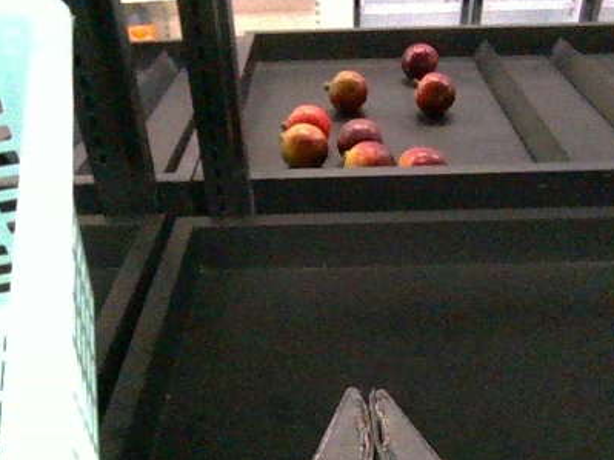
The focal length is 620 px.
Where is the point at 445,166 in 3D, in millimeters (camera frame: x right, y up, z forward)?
(198, 89, 883)

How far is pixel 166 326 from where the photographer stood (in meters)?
0.659

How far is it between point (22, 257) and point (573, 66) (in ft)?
4.650

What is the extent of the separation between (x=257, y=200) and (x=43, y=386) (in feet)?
2.344

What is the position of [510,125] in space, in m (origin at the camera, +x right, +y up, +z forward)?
(0.382, 0.196, 1.163)

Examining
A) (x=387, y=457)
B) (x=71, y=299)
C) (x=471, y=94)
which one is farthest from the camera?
(x=471, y=94)

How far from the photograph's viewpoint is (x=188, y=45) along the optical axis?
724mm

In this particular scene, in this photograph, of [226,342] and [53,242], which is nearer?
[53,242]

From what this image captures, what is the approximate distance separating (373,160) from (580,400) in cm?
47.4

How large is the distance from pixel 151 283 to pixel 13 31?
0.467 metres

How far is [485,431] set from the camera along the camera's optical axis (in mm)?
578

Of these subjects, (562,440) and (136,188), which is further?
(136,188)

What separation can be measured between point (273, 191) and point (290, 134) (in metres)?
0.166

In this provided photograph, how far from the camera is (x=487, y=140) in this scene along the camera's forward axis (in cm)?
110.6

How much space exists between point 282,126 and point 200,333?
0.495 metres

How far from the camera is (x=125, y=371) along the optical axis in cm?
57.9

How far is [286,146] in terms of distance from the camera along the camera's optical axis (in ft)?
3.299

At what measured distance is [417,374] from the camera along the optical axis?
2.138 ft

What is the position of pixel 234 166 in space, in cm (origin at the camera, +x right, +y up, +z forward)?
(-9.3, 8.0, 79.7)

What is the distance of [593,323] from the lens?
706mm

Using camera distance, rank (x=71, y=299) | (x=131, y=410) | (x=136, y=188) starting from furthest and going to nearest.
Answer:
(x=136, y=188) > (x=131, y=410) > (x=71, y=299)

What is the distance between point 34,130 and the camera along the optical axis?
24.1 centimetres

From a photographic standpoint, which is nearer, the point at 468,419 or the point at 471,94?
the point at 468,419
